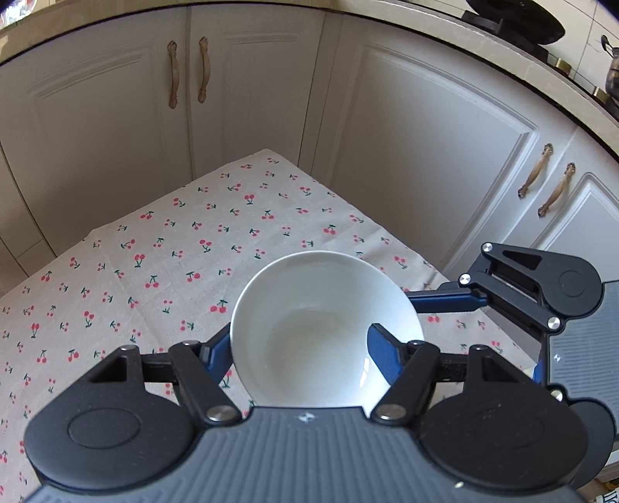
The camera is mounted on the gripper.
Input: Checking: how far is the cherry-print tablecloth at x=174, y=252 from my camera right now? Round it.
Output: 28 cm
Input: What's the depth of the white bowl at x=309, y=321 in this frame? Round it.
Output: 17 cm
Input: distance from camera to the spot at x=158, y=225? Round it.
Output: 30 cm
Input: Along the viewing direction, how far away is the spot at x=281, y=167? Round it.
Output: 40 cm
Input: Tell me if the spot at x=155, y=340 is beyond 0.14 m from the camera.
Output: yes
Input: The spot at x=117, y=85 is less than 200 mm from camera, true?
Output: no
